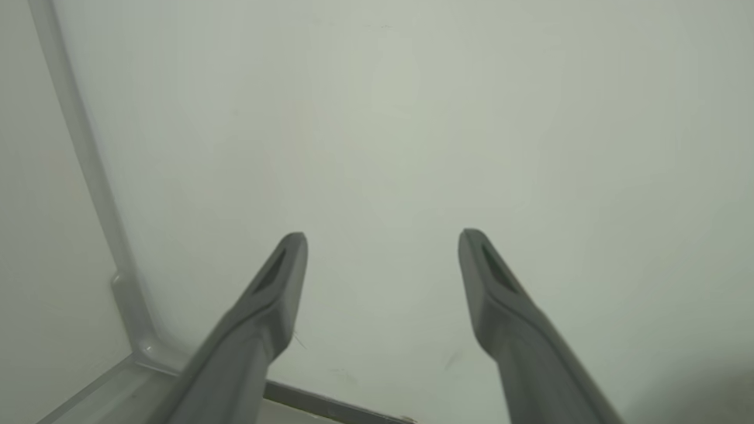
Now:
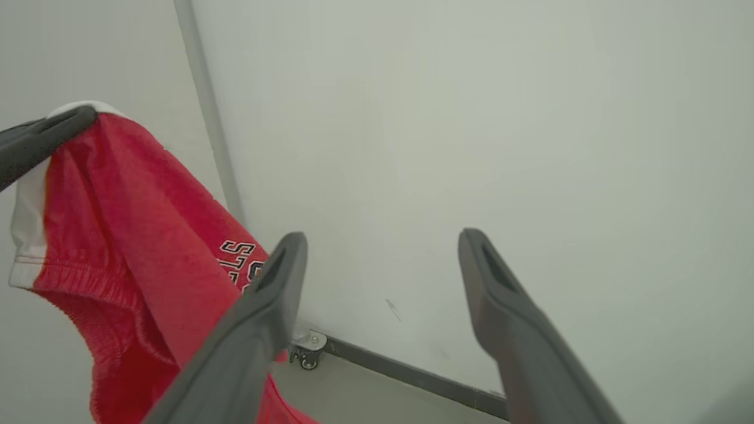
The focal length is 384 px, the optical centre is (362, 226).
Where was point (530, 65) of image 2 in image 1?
[413, 62]
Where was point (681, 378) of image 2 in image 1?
hidden
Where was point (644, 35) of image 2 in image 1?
[526, 29]
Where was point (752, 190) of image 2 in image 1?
[642, 196]
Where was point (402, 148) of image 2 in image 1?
[288, 154]
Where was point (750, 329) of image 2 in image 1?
[648, 341]
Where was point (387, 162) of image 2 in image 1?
[274, 170]
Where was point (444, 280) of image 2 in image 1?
[344, 300]
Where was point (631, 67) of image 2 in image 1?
[515, 65]
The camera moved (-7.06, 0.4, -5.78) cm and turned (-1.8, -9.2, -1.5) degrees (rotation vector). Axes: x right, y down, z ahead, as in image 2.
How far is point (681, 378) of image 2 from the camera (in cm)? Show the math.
Match in image 1: hidden, so can't triangulate
Estimated depth ≈ 47.7 cm
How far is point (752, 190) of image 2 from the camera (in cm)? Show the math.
Match in image 1: (642, 196)
Lens distortion: too large to triangulate
Estimated depth ≈ 36.1 cm
